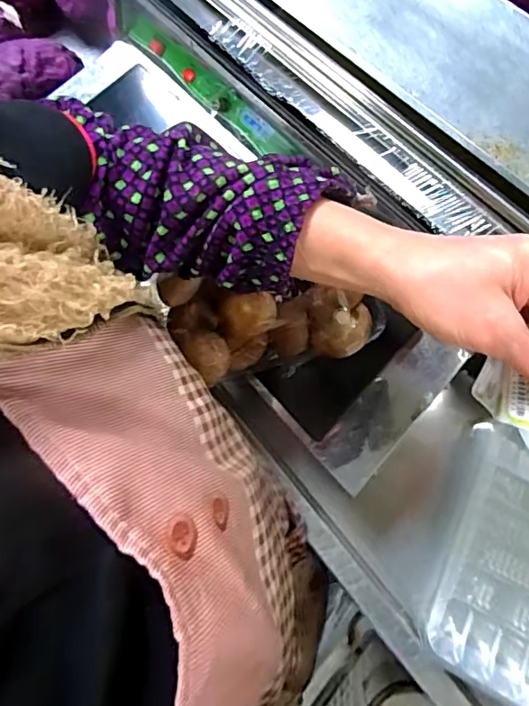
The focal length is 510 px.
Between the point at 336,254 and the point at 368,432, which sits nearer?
the point at 336,254

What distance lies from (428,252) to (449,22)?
0.319 meters

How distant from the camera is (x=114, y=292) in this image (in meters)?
0.277

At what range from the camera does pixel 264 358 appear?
1.446 feet

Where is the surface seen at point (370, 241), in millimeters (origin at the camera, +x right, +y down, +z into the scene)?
(58, -60, 263)

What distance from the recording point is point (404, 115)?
0.393 metres

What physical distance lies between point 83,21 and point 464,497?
688 millimetres

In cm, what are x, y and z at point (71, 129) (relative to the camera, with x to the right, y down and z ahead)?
(-10.7, -12.7, 28.2)

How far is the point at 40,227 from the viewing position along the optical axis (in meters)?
0.252

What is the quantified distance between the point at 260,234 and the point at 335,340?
0.139 m

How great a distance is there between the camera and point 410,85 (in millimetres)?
401

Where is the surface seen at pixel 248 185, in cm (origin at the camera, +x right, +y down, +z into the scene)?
(-0.9, -9.6, 28.2)

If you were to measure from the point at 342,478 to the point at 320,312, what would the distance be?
13.6 centimetres

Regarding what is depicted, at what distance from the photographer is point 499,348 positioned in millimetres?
239

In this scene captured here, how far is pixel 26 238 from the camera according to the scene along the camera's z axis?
251 mm

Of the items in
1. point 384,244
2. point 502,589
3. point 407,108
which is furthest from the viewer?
point 502,589

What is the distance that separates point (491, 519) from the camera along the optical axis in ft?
1.541

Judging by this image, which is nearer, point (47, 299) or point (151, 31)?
point (47, 299)

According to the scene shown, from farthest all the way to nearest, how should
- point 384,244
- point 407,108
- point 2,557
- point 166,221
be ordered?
1. point 407,108
2. point 166,221
3. point 384,244
4. point 2,557

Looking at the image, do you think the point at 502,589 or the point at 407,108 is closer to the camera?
the point at 407,108

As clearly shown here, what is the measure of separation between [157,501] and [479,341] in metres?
0.157

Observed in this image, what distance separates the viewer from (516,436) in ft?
1.533

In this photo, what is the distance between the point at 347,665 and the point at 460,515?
56.6 cm
